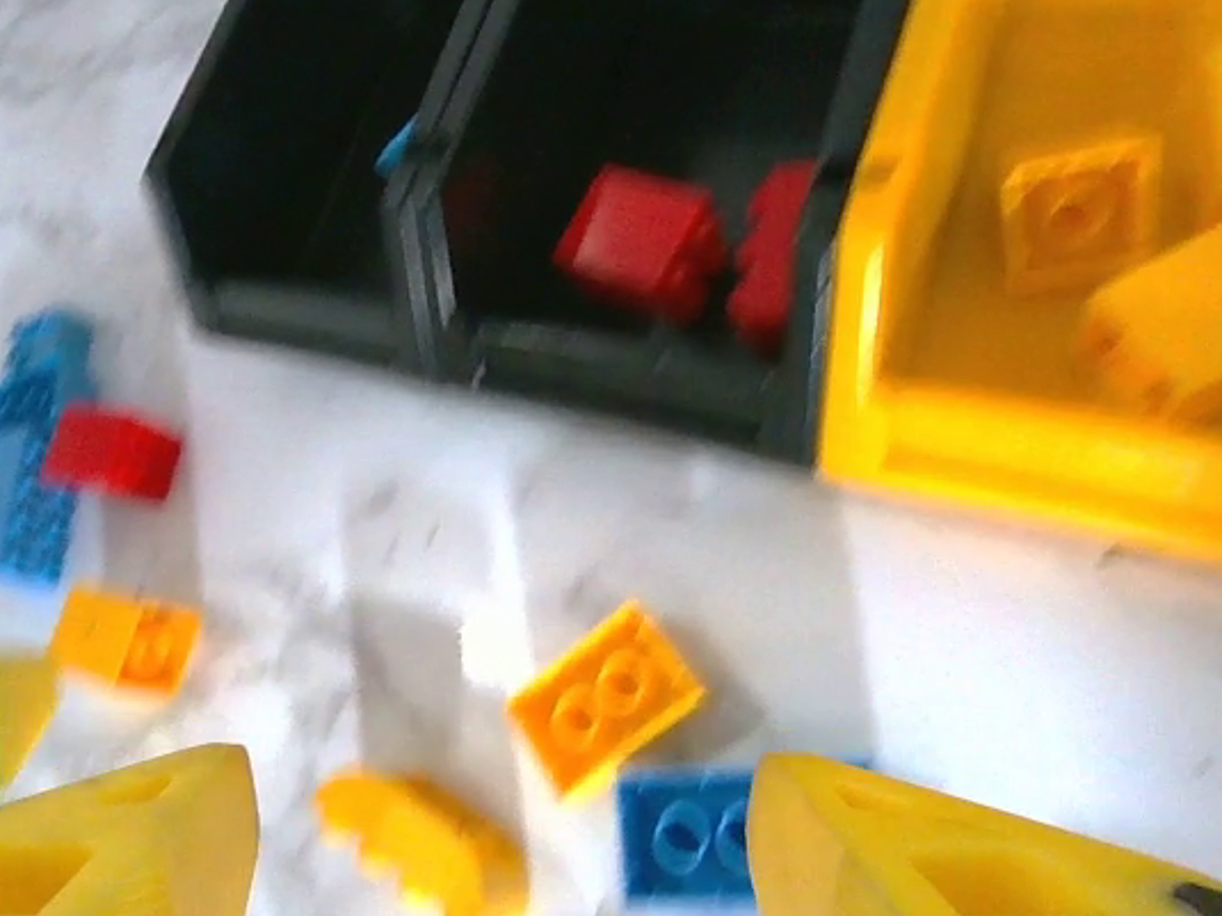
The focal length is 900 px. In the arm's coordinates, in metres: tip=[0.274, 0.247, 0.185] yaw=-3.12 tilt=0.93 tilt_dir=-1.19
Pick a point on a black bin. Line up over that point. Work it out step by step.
Black bin: at (693, 35)
Where the gripper would land: (786, 826)
Error right in the picture ≈ 0.002 m
Error up in the picture ≈ 0.266 m
Picture right, in the arm's axes = (cos(yaw), sin(yaw)) = (cos(-3.12), sin(-3.12)) = (-1.000, -0.022)
Picture up, in the arm's axes = (-sin(yaw), cos(yaw)) = (0.022, -1.000)
Move = error right · picture right + error up · picture up = 0.002 · (-1.000, -0.022) + 0.266 · (0.022, -1.000) = (0.004, -0.266) m
Goal = tip + move = (0.274, 0.247) + (0.004, -0.266) = (0.278, -0.019) m
Distance to move = √(0.004² + (-0.266)²) = 0.266 m
Already lined up (within 0.02 m)? 0.266 ≥ 0.02, so no
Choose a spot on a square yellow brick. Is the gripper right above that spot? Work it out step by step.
Square yellow brick: at (1079, 211)
Where the gripper would land: (786, 826)
Error right in the picture ≈ 0.097 m
Error up in the picture ≈ 0.148 m
Picture right, in the arm's axes = (cos(yaw), sin(yaw)) = (cos(-3.12), sin(-3.12)) = (-1.000, -0.022)
Picture up, in the arm's axes = (-sin(yaw), cos(yaw)) = (0.022, -1.000)
Move = error right · picture right + error up · picture up = 0.097 · (-1.000, -0.022) + 0.148 · (0.022, -1.000) = (-0.094, -0.150) m
Goal = tip + move = (0.274, 0.247) + (-0.094, -0.150) = (0.180, 0.097) m
Distance to move = √((-0.094)² + (-0.150)²) = 0.177 m
Lined up (within 0.02 m)? 0.177 ≥ 0.02, so no
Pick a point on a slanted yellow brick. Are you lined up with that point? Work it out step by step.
Slanted yellow brick: at (622, 686)
Where the gripper would land: (786, 826)
Error right in the picture ≈ -0.036 m
Error up in the picture ≈ 0.035 m
Picture right, in the arm's axes = (cos(yaw), sin(yaw)) = (cos(-3.12), sin(-3.12)) = (-1.000, -0.022)
Picture up, in the arm's axes = (-sin(yaw), cos(yaw)) = (0.022, -1.000)
Move = error right · picture right + error up · picture up = -0.036 · (-1.000, -0.022) + 0.035 · (0.022, -1.000) = (0.037, -0.034) m
Goal = tip + move = (0.274, 0.247) + (0.037, -0.034) = (0.311, 0.213) m
Distance to move = √(0.037² + (-0.034)²) = 0.050 m
Lined up (within 0.02 m)? 0.050 ≥ 0.02, so no
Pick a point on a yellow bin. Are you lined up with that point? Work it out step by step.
Yellow bin: at (1063, 39)
Where the gripper would land: (786, 826)
Error right in the picture ≈ 0.110 m
Error up in the picture ≈ 0.217 m
Picture right, in the arm's axes = (cos(yaw), sin(yaw)) = (cos(-3.12), sin(-3.12)) = (-1.000, -0.022)
Picture up, in the arm's axes = (-sin(yaw), cos(yaw)) = (0.022, -1.000)
Move = error right · picture right + error up · picture up = 0.110 · (-1.000, -0.022) + 0.217 · (0.022, -1.000) = (-0.105, -0.219) m
Goal = tip + move = (0.274, 0.247) + (-0.105, -0.219) = (0.169, 0.028) m
Distance to move = √((-0.105)² + (-0.219)²) = 0.243 m
Lined up (within 0.02 m)? 0.243 ≥ 0.02, so no
